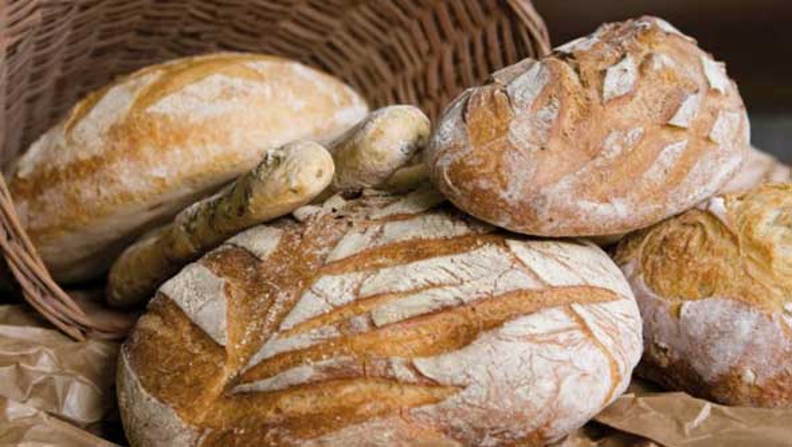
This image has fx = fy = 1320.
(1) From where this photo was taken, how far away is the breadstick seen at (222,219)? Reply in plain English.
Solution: Close to 79.3 centimeters.
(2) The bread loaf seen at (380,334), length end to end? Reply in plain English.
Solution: Maybe 28.2 centimeters.
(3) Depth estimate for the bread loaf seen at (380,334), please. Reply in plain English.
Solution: Approximately 71.1 centimeters.
